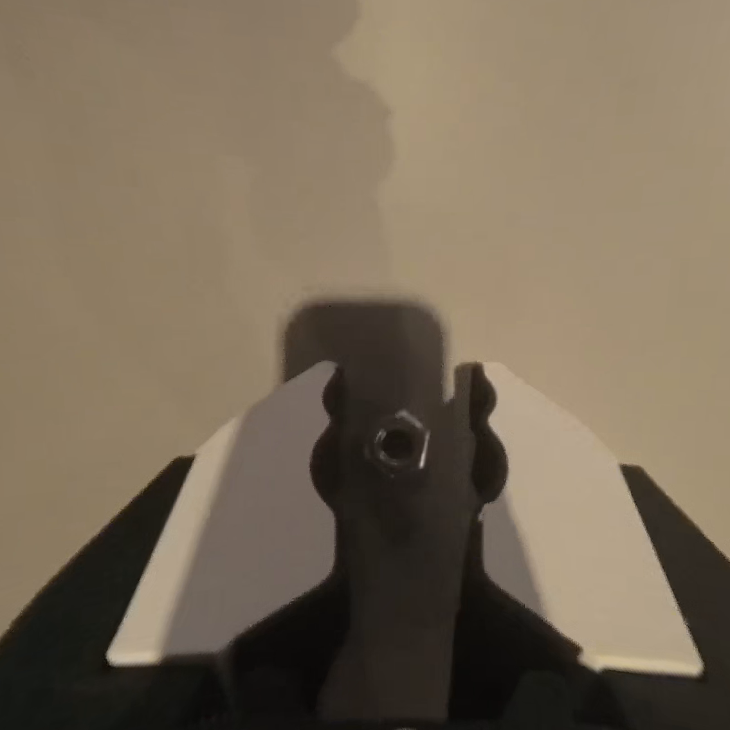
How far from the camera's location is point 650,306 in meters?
0.15

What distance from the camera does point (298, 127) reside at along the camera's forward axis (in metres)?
0.18

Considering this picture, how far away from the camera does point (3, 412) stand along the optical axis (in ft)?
0.54

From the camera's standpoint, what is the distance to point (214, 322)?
165 millimetres

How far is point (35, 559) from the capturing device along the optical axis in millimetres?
154

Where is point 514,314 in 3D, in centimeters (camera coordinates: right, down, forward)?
(4.6, -1.5, 15.5)

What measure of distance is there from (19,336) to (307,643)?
14.8 cm

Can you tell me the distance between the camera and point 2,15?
0.20 metres

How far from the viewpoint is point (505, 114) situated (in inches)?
6.67

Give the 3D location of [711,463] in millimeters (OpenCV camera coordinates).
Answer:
(100, 29, 138)

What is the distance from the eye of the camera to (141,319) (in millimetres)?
168

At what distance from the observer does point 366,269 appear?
6.42 inches

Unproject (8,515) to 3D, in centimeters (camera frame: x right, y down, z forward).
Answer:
(-10.3, 4.5, 15.8)
